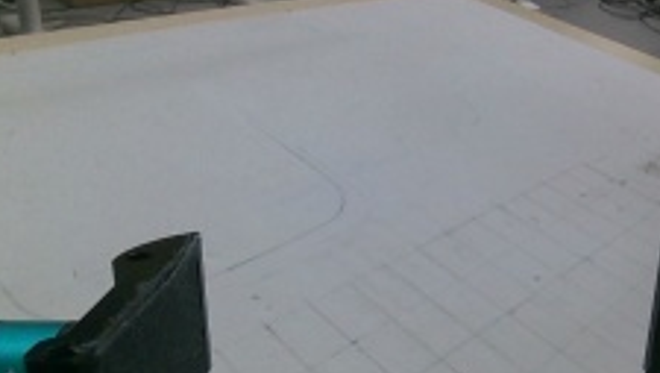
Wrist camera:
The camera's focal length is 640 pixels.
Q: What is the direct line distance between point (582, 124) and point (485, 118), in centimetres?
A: Around 6.5 cm.
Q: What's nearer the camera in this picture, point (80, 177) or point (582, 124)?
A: I'd say point (80, 177).
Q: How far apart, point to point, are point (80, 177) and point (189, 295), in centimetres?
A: Roughly 21.0 cm in a straight line.
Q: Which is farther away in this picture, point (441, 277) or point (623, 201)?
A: Point (623, 201) is the more distant one.
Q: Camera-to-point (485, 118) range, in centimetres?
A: 38.3 cm, roughly.
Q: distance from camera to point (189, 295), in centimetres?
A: Point (189, 295) sits about 9.6 cm away.
